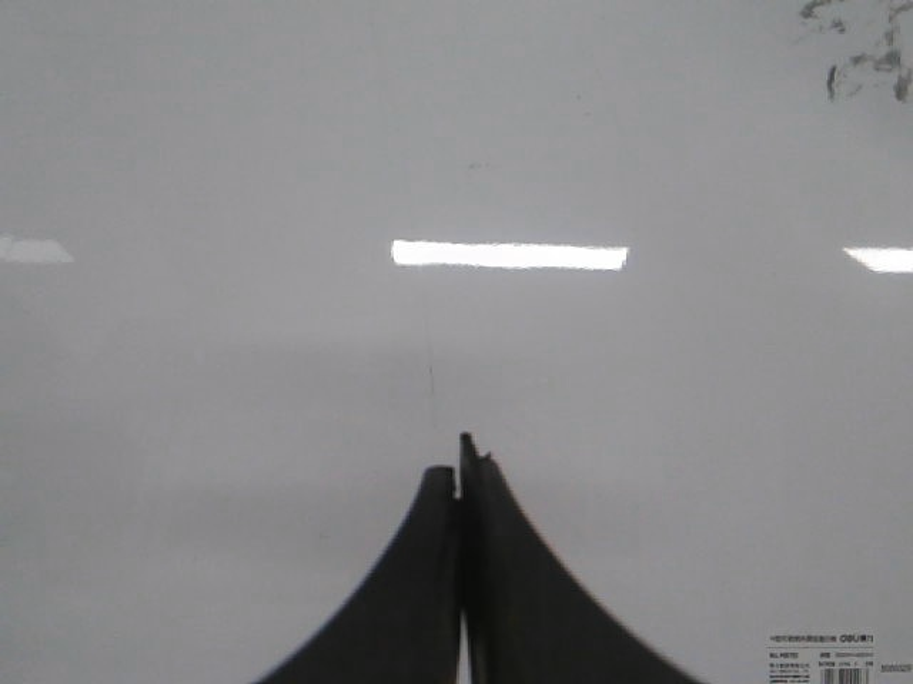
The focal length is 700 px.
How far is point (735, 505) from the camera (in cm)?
31.0
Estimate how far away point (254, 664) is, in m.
0.32
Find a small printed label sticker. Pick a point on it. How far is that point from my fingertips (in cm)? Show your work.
Where the fingertips would meet: at (470, 518), depth ≈ 11.7 cm
Small printed label sticker: at (839, 659), depth ≈ 30.2 cm
Forward = object depth - fingertip depth = 30.2 - 11.7 = 18.5 cm
Right of the fingertips ≈ 16.2 cm
Down from the fingertips ≈ 11.0 cm
Total distance = √(forward² + right² + down²) = √(18.5² + 16.2² + 11.0²) = 26.9 cm
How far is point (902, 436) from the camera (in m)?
0.30
